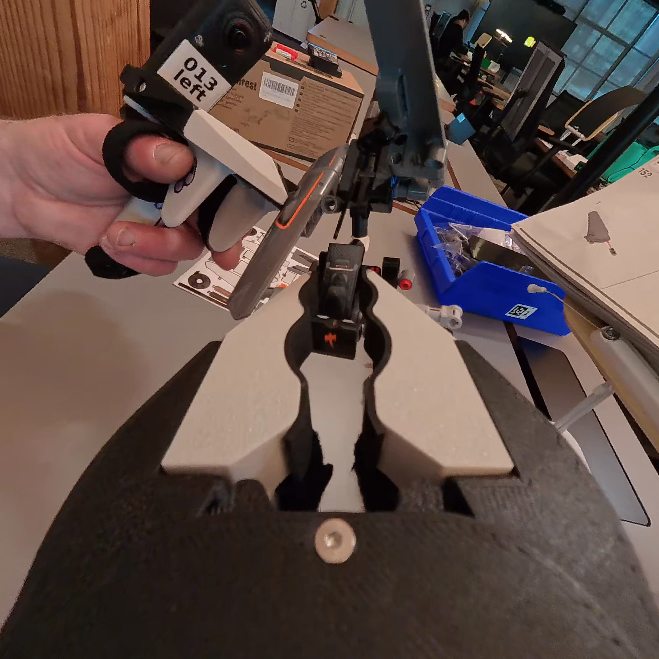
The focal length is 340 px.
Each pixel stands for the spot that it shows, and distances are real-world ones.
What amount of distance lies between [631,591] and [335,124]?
0.702m

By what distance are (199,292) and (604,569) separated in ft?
1.255

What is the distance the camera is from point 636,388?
0.248 metres

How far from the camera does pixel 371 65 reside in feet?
4.784

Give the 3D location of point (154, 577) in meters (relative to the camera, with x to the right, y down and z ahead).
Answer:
(-0.023, 0.033, 0.049)

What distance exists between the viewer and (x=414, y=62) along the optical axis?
0.095 metres

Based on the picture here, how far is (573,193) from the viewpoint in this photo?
858 mm

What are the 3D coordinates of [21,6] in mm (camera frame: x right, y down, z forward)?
(-401, -423, 425)

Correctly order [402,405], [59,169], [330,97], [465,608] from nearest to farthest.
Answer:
[465,608] → [402,405] → [59,169] → [330,97]

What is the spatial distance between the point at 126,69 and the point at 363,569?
0.247 m

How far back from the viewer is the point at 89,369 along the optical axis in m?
0.291

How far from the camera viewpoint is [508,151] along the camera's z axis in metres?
2.287

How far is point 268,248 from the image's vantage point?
152 millimetres

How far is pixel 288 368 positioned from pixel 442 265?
467 mm

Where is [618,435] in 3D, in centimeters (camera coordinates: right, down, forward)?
(40.7, 14.6, 47.6)

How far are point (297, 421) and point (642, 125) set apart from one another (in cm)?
109.4

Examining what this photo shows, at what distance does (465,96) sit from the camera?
146.99 inches

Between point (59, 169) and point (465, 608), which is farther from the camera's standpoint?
point (59, 169)

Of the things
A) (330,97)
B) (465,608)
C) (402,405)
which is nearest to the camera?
(465,608)

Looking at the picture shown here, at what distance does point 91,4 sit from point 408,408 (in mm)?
661

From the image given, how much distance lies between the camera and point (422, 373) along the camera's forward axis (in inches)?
3.31
